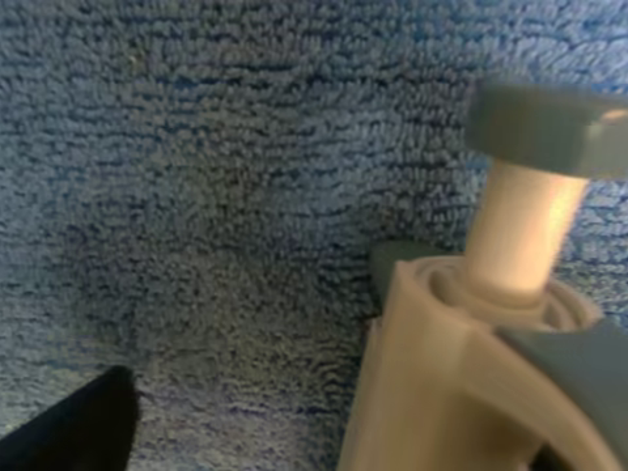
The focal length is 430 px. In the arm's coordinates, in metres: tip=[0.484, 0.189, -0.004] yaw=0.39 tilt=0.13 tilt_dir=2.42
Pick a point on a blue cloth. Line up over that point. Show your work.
Blue cloth: pixel (143, 157)
Going straight down, the gripper lands at: (292, 386)
Gap right in the picture ≈ -0.029 m
Gap up in the picture ≈ 0.053 m
Picture right, in the arm's axes = (cos(yaw), sin(yaw)) = (cos(0.39), sin(0.39)) = (0.925, 0.380)
Picture up, in the arm's axes = (-sin(yaw), cos(yaw)) = (-0.380, 0.925)
Move = gap right * picture right + gap up * picture up = -0.029 * (0.925, 0.380) + 0.053 * (-0.380, 0.925) = (-0.047, 0.038) m
New position = tip + move = (0.484, 0.189) + (-0.047, 0.038) = (0.437, 0.227) m
Distance to move = sqrt((-0.047)^2 + 0.038^2) = 0.060 m
Lined up already (within 0.02 m)? 0.060 >= 0.02, so no
